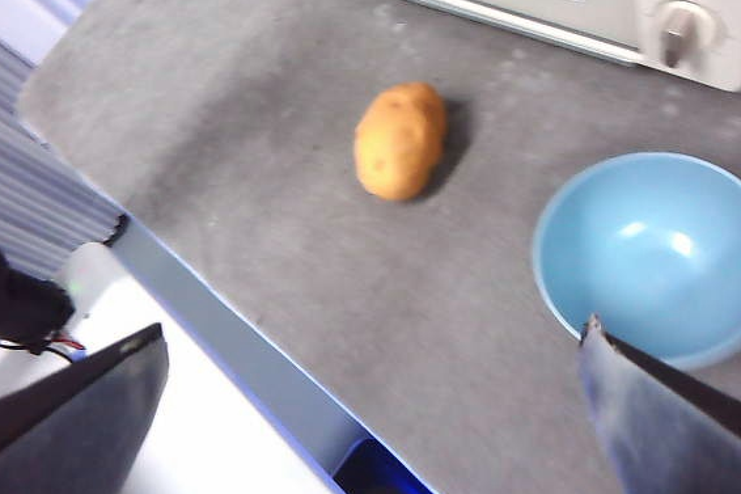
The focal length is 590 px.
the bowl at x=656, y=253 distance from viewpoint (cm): 37
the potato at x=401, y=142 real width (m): 0.07
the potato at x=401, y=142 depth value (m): 0.42
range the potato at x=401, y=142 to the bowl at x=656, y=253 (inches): 7
